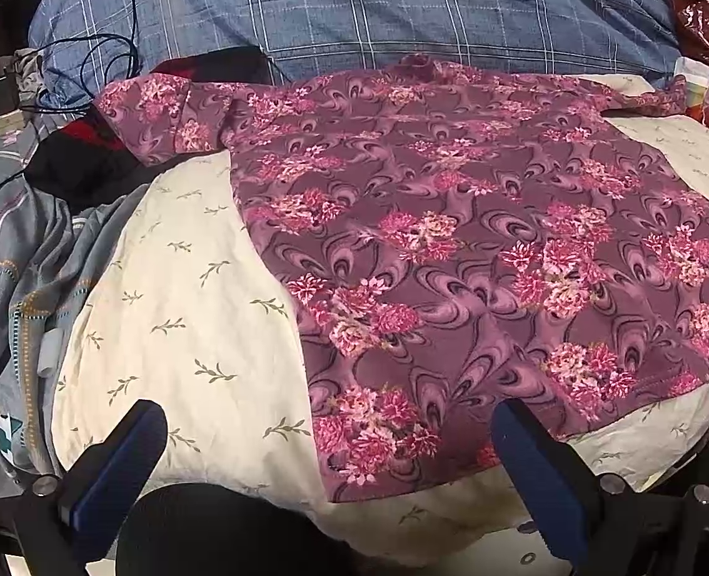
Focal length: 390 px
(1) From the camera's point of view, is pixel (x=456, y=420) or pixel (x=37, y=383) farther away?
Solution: Pixel (x=37, y=383)
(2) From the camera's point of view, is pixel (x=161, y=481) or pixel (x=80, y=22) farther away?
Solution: Pixel (x=80, y=22)
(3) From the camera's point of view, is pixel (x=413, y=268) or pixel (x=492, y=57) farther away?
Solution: Pixel (x=492, y=57)
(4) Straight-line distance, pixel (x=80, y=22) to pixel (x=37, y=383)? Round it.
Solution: Approximately 58 cm
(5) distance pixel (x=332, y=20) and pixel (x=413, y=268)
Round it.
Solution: Approximately 44 cm
